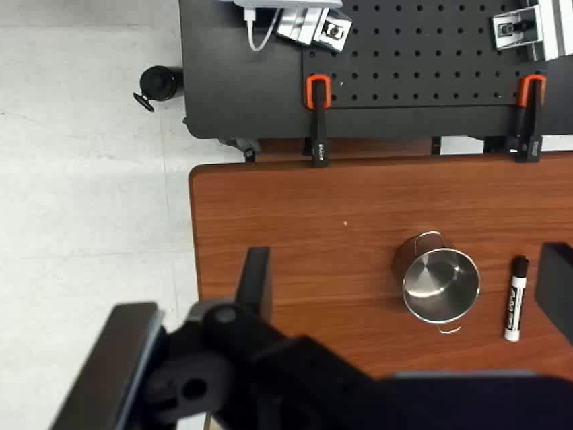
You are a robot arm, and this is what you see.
In the real world, how wide is the silver pot in mm? A rough figure will do. Say it as you would aloud.
One hundred fifteen millimetres
Distance, the marker at (520, 264) to the black perforated base plate at (418, 60) in mm? A rough figure will do. Say it as you would aloud.
Three hundred twelve millimetres
